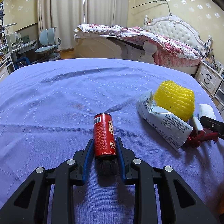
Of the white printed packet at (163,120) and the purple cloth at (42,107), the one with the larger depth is the purple cloth.
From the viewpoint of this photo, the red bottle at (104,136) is 10.6 cm away.
